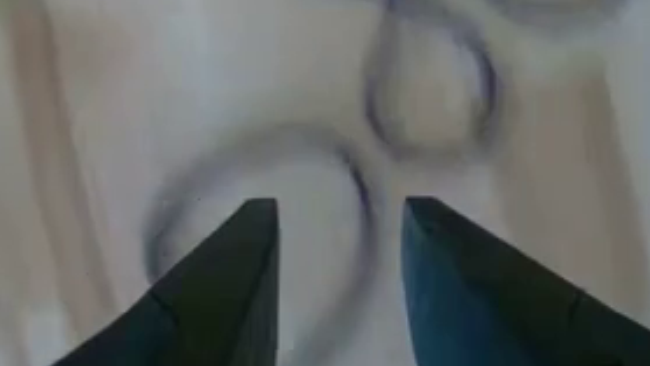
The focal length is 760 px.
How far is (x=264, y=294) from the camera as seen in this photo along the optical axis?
82mm

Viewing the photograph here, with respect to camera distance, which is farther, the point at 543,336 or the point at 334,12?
the point at 334,12

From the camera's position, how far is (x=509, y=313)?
0.073m

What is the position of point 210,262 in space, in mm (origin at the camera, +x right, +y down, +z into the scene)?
(-12, 8, 82)

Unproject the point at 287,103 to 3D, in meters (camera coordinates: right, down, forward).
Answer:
(-0.008, -0.017, 0.163)

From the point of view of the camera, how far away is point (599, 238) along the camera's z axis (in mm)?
165

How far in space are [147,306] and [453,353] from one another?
0.035m

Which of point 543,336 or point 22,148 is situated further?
point 22,148

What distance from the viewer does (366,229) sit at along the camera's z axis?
0.162m

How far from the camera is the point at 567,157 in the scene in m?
0.166

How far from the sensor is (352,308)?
0.529ft

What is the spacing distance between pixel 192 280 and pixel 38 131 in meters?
0.098

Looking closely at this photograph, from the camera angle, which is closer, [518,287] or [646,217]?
[518,287]

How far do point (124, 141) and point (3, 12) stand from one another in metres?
0.040

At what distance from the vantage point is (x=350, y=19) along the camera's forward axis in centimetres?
16.5

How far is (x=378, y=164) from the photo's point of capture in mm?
163

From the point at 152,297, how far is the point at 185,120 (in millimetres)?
93

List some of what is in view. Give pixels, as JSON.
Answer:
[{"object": "dark band", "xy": [366, 220]}]
